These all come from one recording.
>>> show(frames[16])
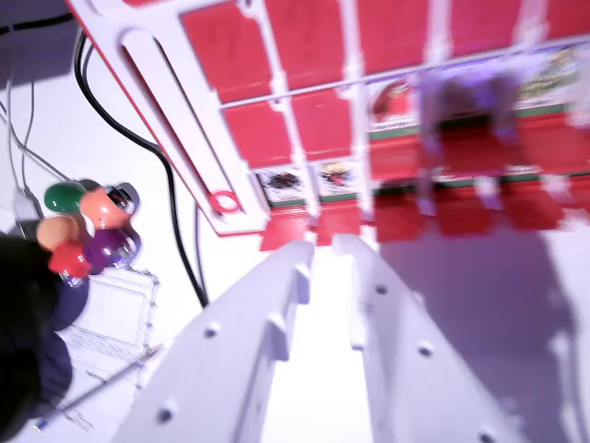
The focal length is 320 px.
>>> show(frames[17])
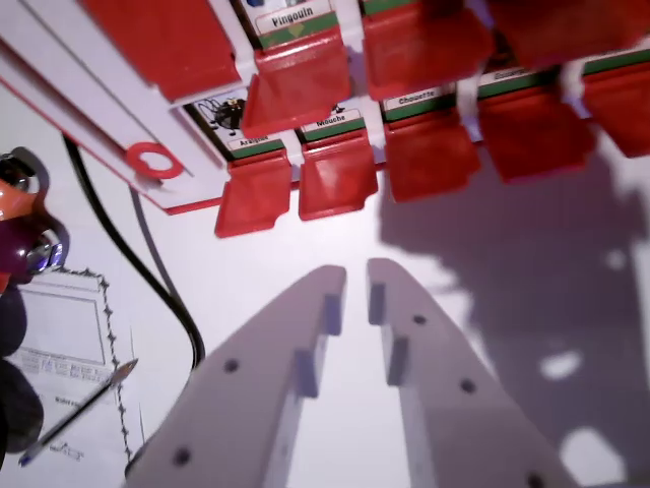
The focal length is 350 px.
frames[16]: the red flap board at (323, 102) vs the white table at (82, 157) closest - The red flap board.
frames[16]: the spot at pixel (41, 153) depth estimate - 26.3 centimeters.
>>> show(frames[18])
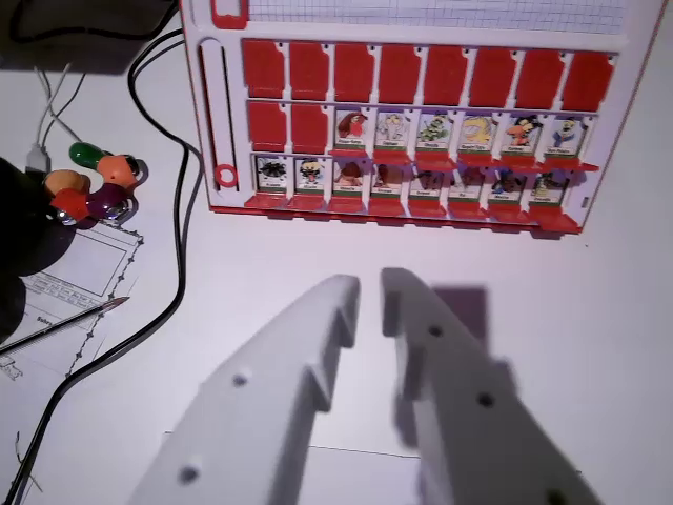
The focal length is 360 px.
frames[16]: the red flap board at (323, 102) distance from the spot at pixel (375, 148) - 3.5 centimeters.
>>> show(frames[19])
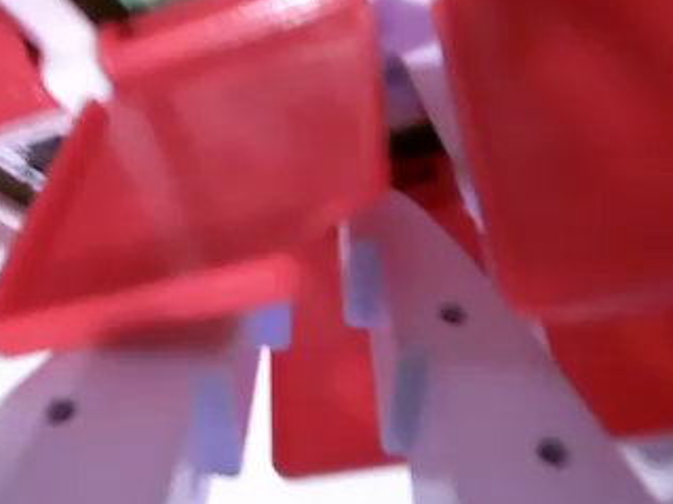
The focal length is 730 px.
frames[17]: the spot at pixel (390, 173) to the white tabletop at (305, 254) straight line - 6.6 centimeters.
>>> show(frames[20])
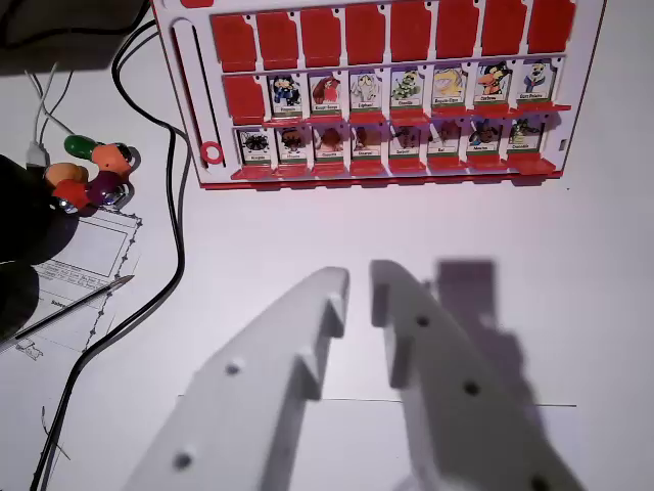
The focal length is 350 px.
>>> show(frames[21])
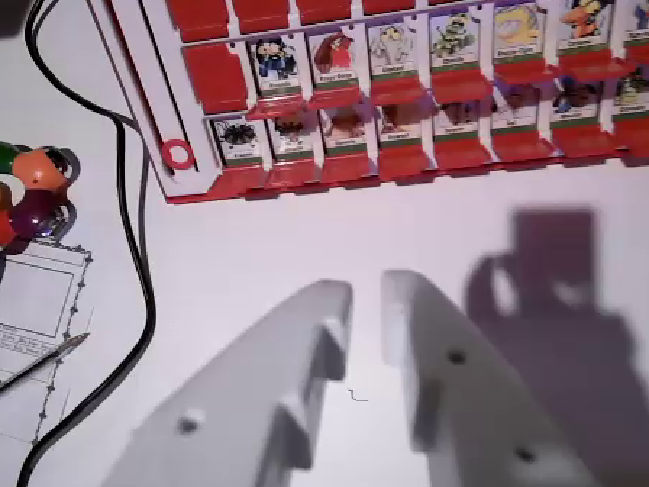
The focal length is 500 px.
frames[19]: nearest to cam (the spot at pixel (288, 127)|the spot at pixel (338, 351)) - The spot at pixel (288, 127).
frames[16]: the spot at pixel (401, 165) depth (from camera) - 13.8 centimeters.
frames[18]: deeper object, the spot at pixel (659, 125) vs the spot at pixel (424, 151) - The spot at pixel (659, 125).
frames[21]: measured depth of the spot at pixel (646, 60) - 24.3 centimeters.
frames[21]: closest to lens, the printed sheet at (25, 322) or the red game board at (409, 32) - The red game board.
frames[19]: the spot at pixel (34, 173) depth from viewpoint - 9.5 centimeters.
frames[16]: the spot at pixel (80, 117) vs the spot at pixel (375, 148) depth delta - 9.7 centimeters.
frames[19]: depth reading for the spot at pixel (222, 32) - 6.3 centimeters.
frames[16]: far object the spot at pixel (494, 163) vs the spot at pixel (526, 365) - The spot at pixel (526, 365).
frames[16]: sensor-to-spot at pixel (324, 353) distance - 21.2 centimeters.
